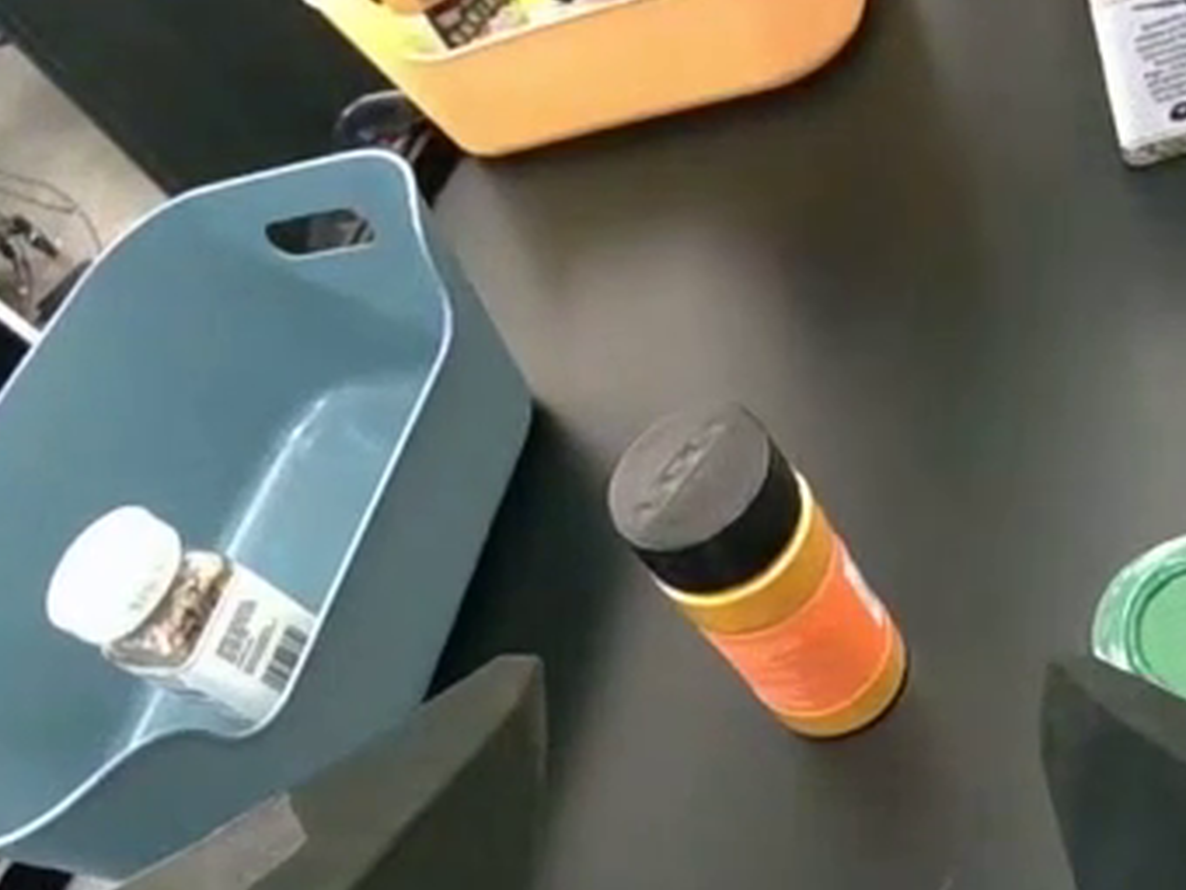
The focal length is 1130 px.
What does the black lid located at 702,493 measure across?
Around 4.1 cm, I'd say.
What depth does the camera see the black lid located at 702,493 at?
Estimated at 27.4 cm.
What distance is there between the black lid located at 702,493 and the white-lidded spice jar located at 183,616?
20.4 cm or so.
